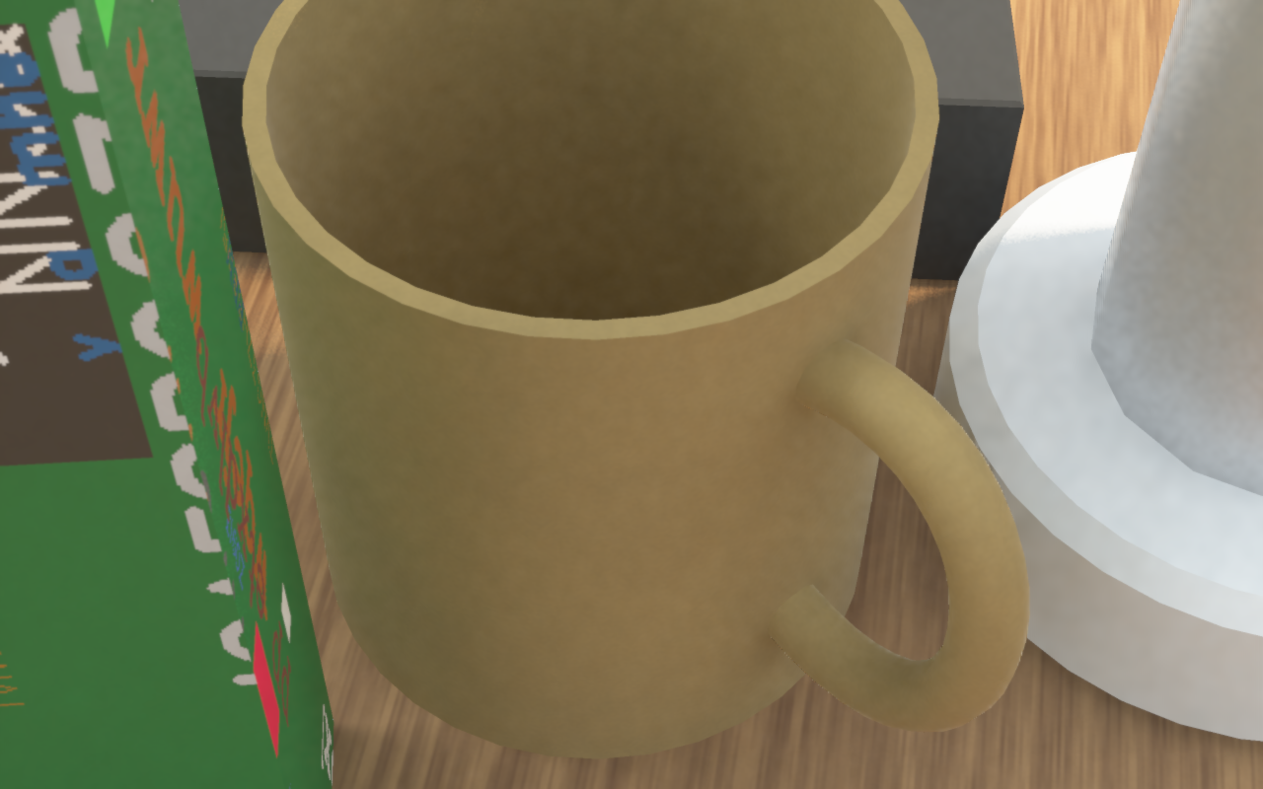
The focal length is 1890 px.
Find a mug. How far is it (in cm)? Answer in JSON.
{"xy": [629, 450], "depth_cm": 23.3}
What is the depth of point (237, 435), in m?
0.210
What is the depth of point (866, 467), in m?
0.274
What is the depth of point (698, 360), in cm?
22.2
